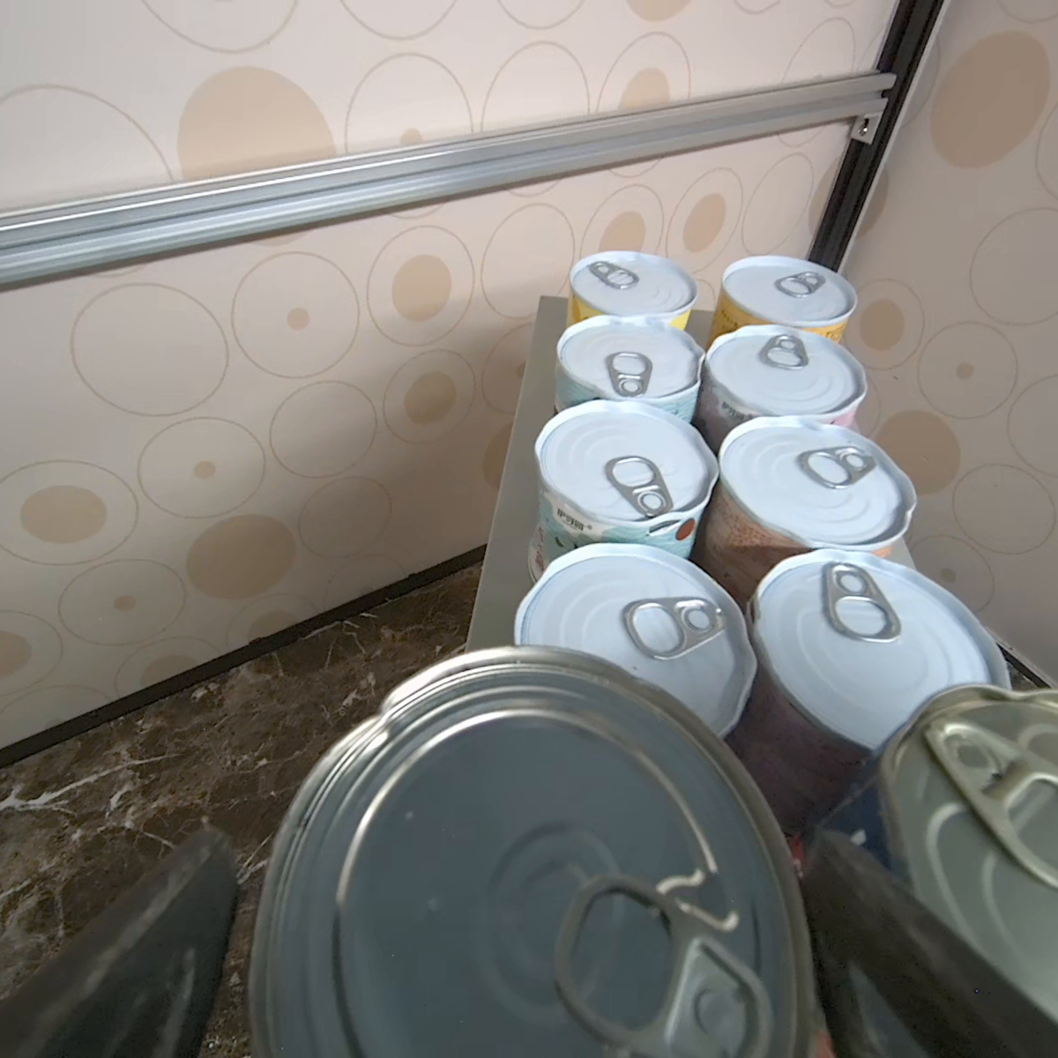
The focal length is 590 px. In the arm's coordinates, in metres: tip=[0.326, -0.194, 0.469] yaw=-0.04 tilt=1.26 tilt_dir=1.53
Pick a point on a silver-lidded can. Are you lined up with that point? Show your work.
Silver-lidded can: pixel (622, 358)
Where the gripper would land, going straight down: (512, 872)
Error right in the picture ≈ 0.056 m
Error up in the picture ≈ 0.234 m
Picture right, in the arm's axes = (cos(yaw), sin(yaw)) = (cos(-0.04), sin(-0.04)) = (0.999, -0.040)
Picture up, in the arm's axes = (-sin(yaw), cos(yaw)) = (0.040, 0.999)
Move = error right · picture right + error up · picture up = 0.056 · (0.999, -0.040) + 0.234 · (0.040, 0.999) = (0.065, 0.232) m
Target = tip + move = (0.326, -0.194) + (0.065, 0.232) = (0.391, 0.038) m
Length of the move = √(0.065² + 0.232²) = 0.241 m
Lined up (within 0.02 m)? 0.241 ≥ 0.02, so no
